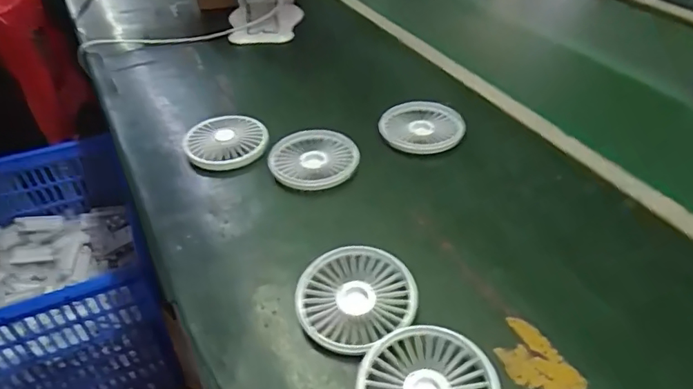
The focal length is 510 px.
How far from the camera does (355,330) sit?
37.7cm

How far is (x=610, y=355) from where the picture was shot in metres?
0.357

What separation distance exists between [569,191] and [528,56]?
579mm

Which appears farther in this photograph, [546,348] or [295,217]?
[295,217]

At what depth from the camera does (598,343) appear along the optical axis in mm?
366

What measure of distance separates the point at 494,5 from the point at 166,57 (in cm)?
88.2

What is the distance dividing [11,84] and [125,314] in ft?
2.078

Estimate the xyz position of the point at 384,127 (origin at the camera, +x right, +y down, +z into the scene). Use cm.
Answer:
(4.3, -7.6, 57.4)

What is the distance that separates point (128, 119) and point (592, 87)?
2.762 ft

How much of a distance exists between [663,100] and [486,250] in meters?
0.733

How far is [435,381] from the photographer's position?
13.32 inches

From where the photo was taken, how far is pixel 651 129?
40.93 inches

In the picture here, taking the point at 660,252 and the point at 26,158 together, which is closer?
the point at 660,252

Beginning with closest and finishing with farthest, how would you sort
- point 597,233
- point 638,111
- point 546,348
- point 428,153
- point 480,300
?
point 546,348 → point 480,300 → point 597,233 → point 428,153 → point 638,111

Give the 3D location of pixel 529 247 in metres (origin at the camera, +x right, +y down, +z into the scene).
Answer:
(0.155, 0.045, 0.431)

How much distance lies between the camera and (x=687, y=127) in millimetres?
953

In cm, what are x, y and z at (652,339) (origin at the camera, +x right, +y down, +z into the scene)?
(22.0, 10.4, 36.4)

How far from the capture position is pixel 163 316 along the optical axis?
937 mm

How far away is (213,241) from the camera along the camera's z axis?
1.499 ft

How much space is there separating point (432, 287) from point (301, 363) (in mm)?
121

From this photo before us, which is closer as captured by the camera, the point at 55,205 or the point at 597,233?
the point at 597,233

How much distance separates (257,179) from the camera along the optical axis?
0.517 m

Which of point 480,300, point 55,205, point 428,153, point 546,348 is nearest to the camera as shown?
point 546,348
